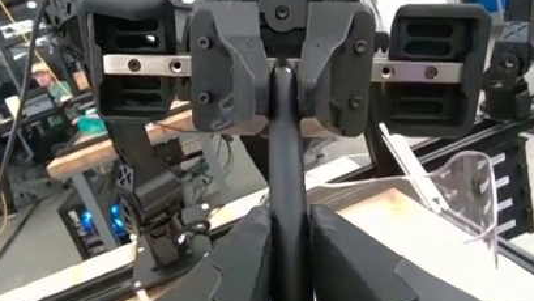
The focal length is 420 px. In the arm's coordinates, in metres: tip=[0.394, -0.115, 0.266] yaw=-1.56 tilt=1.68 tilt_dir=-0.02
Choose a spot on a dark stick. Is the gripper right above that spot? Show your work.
Dark stick: at (286, 194)
Going straight down, the gripper lands at: (287, 224)
Gap right in the picture ~ 0.002 m
Gap up in the picture ~ 0.000 m
Picture right, in the arm's axes = (cos(yaw), sin(yaw)) = (cos(-1.56), sin(-1.56)) = (0.011, -1.000)
Picture up, in the arm's axes = (-sin(yaw), cos(yaw)) = (1.000, 0.011)
Move = gap right * picture right + gap up * picture up = 0.002 * (0.011, -1.000) + 0.000 * (1.000, 0.011) = (0.000, -0.002) m
Target = tip + move = (0.394, -0.115) + (0.000, -0.002) = (0.394, -0.117) m
Distance to move = sqrt(0.000**2 + (-0.002)**2) = 0.002 m
Lined up (within 0.02 m)? 0.002 < 0.02, so yes
